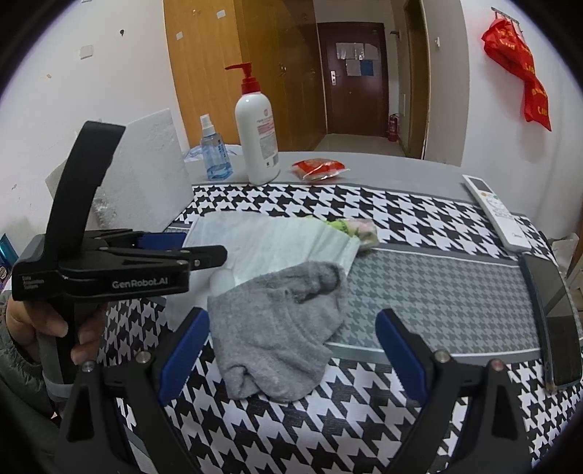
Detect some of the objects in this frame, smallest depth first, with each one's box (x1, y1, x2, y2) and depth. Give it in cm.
- gray cloth: [208, 262, 347, 401]; 12.8 cm
- white foam board: [47, 109, 193, 232]; 23.8 cm
- white pump bottle: [226, 62, 280, 186]; 28.0 cm
- red plastic packet: [292, 159, 349, 181]; 31.1 cm
- clear blue spray bottle: [200, 114, 233, 181]; 38.1 cm
- red fire extinguisher: [388, 114, 398, 142]; 284.2 cm

